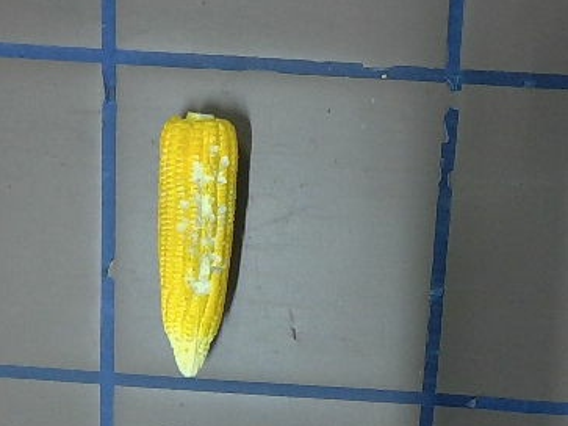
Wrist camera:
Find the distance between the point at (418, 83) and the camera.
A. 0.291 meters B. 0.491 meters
B. 0.491 meters
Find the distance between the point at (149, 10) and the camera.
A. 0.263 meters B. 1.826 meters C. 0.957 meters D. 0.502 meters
D. 0.502 meters
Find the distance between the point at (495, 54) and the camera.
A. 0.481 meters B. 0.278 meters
A. 0.481 meters
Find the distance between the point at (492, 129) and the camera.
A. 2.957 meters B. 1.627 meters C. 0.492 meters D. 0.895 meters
C. 0.492 meters
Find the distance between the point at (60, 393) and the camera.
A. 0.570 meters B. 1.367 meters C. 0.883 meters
A. 0.570 meters
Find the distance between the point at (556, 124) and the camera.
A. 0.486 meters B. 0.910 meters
A. 0.486 meters
